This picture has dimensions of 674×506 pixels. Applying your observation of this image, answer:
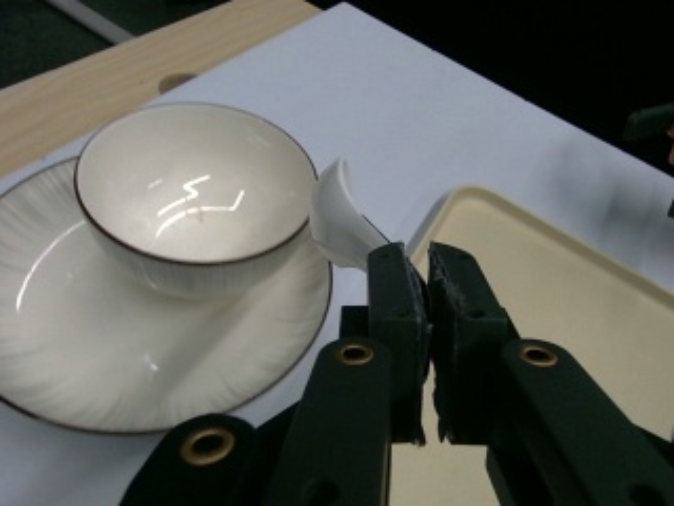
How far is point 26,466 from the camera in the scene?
212mm

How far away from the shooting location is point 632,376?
11.98 inches

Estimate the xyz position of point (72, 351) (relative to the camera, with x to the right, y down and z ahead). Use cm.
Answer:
(-12.9, 4.8, 23.6)

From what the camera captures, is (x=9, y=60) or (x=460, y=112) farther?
(x=9, y=60)

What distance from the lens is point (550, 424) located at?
0.06 m

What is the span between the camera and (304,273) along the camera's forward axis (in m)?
0.28

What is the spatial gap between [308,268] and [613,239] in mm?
296

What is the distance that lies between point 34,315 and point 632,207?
49.4cm

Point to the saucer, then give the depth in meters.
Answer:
(57, 338), 0.239 meters

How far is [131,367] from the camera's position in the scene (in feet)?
0.78

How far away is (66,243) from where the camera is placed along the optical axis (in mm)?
271

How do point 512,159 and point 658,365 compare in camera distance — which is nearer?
point 658,365

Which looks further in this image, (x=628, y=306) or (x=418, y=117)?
(x=418, y=117)

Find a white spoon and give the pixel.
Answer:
(344, 222)

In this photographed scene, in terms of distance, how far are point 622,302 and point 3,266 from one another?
41.1cm

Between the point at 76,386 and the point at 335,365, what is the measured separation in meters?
0.20

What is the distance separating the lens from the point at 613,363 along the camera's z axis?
30.8cm

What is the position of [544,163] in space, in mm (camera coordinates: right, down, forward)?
(212, -91, 448)

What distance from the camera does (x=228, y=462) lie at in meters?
0.06
